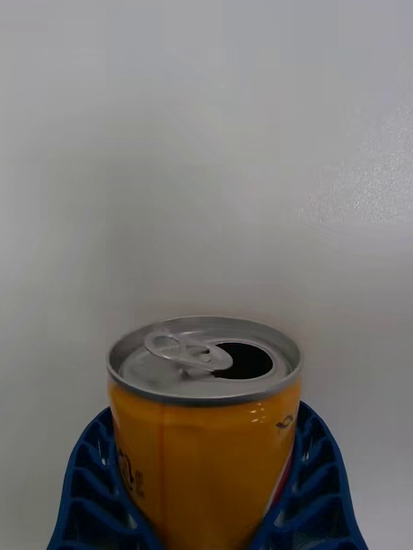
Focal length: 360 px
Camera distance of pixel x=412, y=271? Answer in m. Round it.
0.11 m
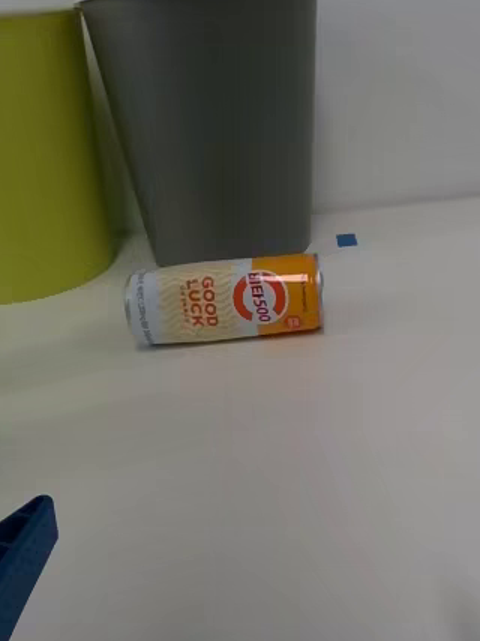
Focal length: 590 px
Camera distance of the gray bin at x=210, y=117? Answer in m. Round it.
0.46 m
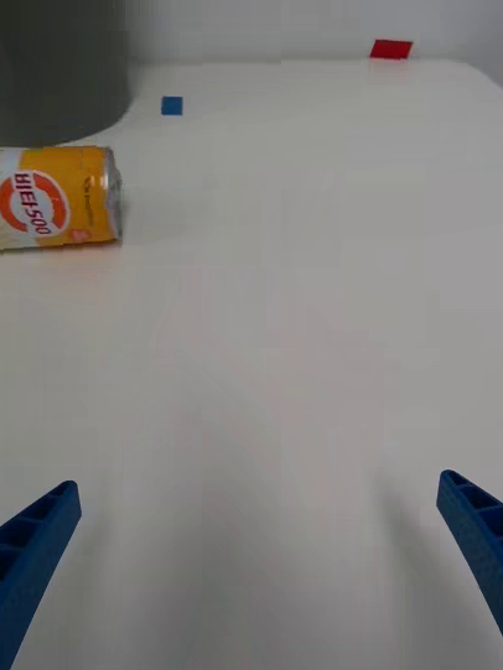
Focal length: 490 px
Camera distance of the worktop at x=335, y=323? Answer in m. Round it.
0.26 m
